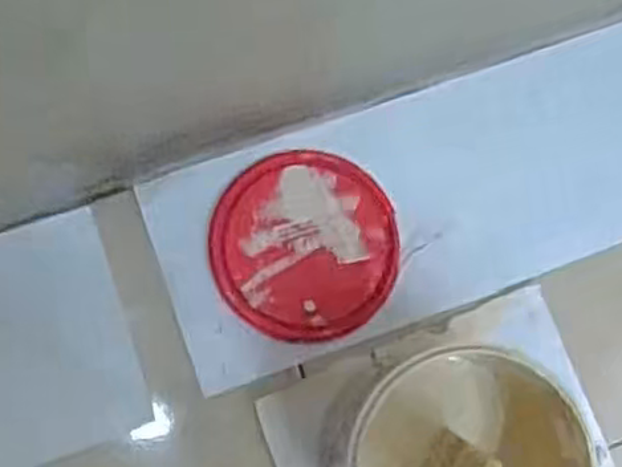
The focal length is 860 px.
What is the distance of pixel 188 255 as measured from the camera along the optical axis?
0.784 metres

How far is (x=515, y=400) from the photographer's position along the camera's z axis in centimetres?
70.2

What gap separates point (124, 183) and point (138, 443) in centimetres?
23.4

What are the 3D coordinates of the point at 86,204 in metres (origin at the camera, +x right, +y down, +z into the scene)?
(-0.203, -0.026, 0.780)

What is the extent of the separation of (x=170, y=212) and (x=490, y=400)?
1.065 ft

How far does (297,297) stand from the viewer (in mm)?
790

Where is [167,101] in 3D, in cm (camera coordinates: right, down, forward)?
(-13.9, -12.8, 83.6)

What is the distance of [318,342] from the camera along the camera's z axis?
0.790 metres

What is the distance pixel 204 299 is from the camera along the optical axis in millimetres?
782

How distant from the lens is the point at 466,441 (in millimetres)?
712

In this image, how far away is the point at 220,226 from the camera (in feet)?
2.584

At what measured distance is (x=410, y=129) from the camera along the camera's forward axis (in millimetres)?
844

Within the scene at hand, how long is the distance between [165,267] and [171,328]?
2.19 inches

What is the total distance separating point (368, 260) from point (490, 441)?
0.194 meters

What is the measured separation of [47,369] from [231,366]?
0.167 m

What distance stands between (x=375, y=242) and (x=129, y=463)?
298 millimetres

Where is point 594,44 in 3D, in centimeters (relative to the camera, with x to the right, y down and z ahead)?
(27.3, -18.2, 83.5)

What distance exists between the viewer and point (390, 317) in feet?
2.622
